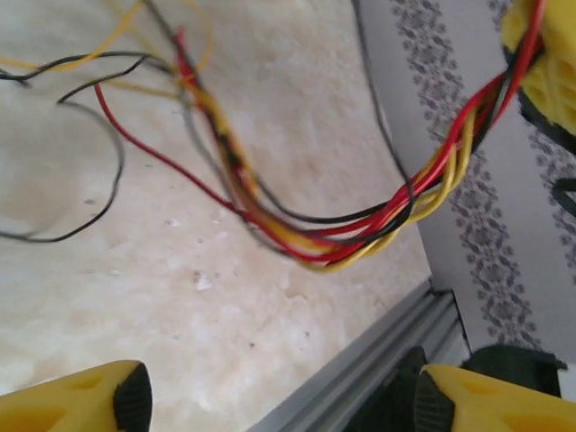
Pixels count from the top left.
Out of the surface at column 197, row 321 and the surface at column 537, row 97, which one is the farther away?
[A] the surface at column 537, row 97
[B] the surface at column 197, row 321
B
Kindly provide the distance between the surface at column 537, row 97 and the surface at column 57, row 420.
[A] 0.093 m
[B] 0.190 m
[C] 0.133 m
B
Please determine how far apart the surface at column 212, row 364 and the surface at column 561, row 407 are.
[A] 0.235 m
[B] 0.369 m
A
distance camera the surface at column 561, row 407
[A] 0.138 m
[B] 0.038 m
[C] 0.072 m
C
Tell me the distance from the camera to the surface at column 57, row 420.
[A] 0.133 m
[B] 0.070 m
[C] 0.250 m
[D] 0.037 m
B
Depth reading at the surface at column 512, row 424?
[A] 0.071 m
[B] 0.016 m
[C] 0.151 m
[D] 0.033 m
A
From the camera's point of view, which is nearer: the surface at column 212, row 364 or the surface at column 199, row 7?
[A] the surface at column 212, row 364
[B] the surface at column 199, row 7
A
